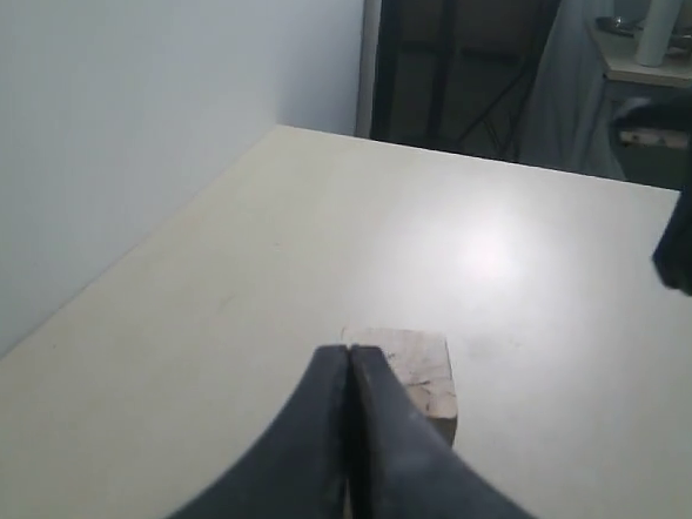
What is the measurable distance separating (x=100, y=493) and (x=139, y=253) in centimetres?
30.0

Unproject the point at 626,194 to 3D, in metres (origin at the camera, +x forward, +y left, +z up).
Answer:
(0.827, -0.401, 0.093)

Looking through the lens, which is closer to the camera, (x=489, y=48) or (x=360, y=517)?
(x=360, y=517)

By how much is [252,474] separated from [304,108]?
105.4 centimetres

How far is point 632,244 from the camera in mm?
715

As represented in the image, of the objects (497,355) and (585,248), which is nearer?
(497,355)

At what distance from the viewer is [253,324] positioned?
0.56 metres

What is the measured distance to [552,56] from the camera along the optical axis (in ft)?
6.71

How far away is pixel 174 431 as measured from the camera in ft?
1.49

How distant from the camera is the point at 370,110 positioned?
140.6 cm

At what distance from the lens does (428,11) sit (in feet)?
9.67

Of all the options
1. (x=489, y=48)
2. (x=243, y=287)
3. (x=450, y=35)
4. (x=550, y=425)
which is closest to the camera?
(x=550, y=425)

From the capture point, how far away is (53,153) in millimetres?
510

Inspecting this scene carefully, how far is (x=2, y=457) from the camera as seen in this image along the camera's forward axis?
431 millimetres

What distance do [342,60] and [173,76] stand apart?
64.8 cm

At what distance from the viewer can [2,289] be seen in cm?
49.3

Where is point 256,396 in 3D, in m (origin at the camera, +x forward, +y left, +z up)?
(0.487, 0.074, -0.113)

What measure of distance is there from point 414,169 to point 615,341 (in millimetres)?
400

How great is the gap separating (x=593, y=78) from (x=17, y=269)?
1.80 meters

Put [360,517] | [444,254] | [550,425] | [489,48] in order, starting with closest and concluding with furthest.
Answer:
[360,517], [550,425], [444,254], [489,48]

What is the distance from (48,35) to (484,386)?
1.542 ft

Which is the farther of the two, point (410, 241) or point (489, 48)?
point (489, 48)

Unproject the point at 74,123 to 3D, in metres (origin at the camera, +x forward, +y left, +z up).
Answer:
(0.525, 0.246, 0.123)
